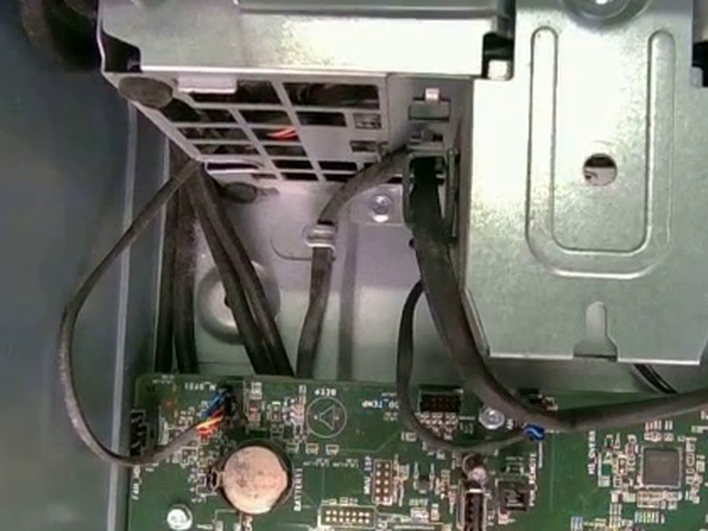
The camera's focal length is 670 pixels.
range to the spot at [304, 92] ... 14.5 cm
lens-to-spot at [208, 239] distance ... 21.9 cm
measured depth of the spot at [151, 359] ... 21.7 cm
